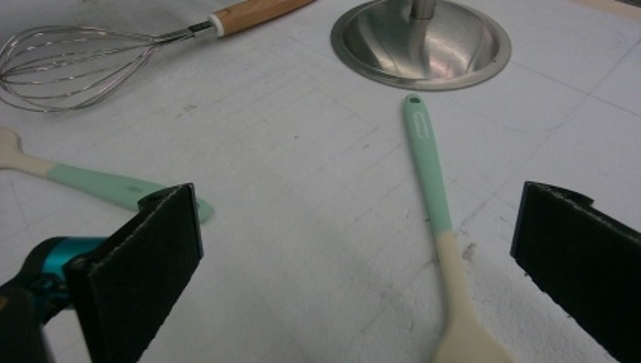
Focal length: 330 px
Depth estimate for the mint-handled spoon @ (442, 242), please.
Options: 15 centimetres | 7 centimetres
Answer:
15 centimetres
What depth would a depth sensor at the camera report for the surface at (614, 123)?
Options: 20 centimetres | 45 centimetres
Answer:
20 centimetres
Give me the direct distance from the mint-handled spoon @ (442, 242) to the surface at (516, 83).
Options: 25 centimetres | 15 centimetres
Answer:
15 centimetres
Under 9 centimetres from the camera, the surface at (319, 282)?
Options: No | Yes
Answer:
No
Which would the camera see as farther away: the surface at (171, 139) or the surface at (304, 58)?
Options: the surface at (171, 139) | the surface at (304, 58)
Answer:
the surface at (304, 58)
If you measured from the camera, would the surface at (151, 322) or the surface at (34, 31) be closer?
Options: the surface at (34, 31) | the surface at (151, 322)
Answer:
the surface at (151, 322)
